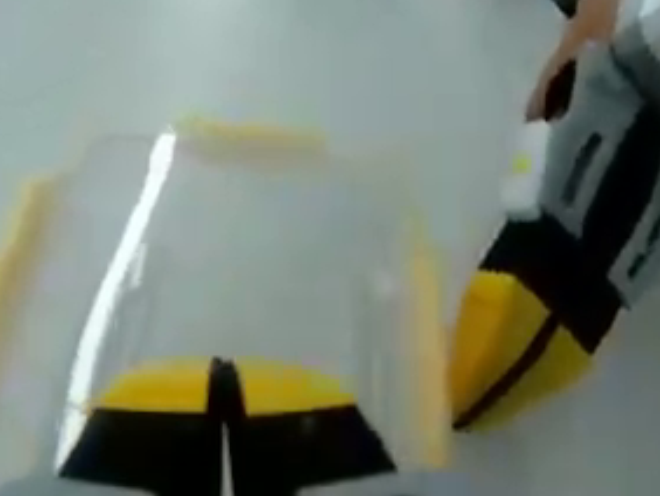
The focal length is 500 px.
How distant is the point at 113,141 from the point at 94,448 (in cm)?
25.3

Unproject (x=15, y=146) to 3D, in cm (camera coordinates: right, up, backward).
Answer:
(-19.9, 5.8, -26.3)

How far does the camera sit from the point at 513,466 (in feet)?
0.680

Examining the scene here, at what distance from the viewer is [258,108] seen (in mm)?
320

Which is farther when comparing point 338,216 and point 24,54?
point 24,54

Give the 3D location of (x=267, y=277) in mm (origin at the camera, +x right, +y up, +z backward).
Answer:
(-31, -15, -247)

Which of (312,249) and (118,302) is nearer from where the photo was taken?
(118,302)

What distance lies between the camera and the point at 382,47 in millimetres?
390

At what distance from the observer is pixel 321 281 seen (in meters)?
0.252

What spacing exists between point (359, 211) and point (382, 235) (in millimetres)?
20

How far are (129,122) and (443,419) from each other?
25.6cm

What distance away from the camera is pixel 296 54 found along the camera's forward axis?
36.4 cm

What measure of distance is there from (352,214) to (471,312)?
132mm

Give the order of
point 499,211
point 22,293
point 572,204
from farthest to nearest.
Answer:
1. point 499,211
2. point 22,293
3. point 572,204

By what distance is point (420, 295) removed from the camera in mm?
256

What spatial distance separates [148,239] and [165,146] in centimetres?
7.2

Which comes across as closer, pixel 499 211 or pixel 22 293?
pixel 22 293

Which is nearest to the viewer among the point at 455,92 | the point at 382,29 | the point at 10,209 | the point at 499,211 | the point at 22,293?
the point at 22,293

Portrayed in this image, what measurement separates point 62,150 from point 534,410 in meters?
0.308

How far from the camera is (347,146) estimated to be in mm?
312

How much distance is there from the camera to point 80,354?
0.668 feet

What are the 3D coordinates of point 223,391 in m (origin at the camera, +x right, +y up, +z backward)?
(-0.022, -0.033, -0.108)

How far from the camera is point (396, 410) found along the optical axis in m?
0.218
